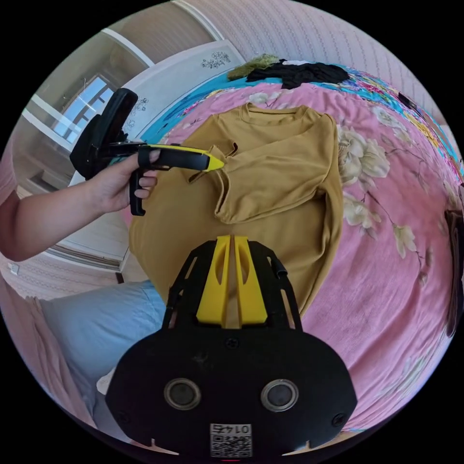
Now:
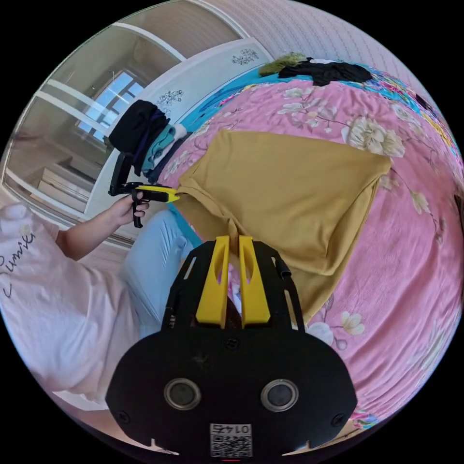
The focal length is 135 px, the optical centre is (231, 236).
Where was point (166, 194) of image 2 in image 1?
moved
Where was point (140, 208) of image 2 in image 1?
moved
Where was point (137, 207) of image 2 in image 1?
moved
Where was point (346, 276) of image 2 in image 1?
hidden
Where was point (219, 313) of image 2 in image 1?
on the gripper
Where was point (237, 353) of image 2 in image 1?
on the gripper
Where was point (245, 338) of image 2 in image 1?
on the gripper
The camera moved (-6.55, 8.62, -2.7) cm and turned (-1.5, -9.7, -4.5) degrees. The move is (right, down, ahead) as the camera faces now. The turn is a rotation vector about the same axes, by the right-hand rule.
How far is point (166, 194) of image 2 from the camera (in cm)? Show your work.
Same point in image 1: it moved, so can't triangulate
Depth ~ 30.9 cm
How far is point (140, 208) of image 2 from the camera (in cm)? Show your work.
Same point in image 1: it moved, so can't triangulate
Depth ~ 31.4 cm
